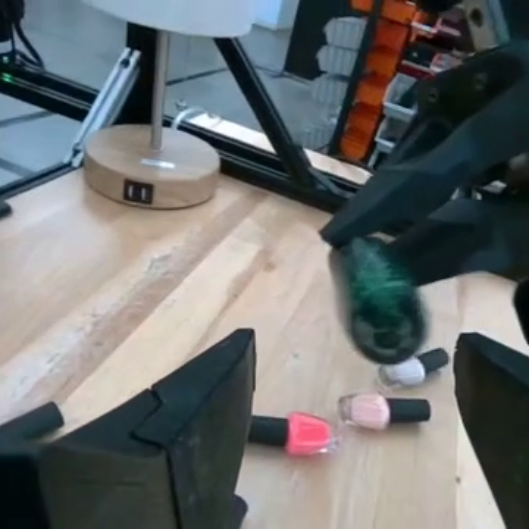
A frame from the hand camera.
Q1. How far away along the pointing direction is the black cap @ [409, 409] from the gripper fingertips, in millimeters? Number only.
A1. 169

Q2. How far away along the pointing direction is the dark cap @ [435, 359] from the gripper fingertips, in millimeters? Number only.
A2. 223

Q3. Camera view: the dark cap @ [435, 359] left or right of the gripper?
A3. right

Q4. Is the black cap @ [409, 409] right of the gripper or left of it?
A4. right

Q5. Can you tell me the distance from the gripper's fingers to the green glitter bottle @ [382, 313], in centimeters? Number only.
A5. 1.1

